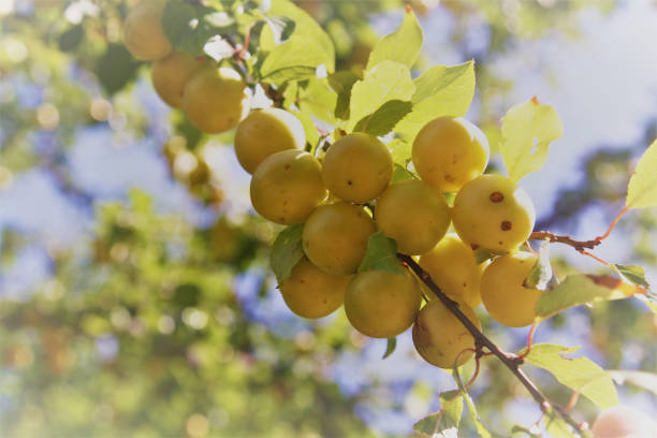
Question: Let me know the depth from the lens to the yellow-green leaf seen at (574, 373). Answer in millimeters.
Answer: Close to 229 mm.

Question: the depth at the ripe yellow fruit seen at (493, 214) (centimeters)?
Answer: The depth is 22.7 cm.

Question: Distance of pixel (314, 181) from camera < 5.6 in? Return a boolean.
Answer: False

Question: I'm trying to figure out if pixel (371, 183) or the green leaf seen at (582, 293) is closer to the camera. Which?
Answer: The closer one is the green leaf seen at (582, 293).

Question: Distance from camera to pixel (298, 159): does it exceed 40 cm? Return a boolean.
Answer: False

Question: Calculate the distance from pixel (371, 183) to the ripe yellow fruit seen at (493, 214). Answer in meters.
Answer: The distance is about 0.043 m.

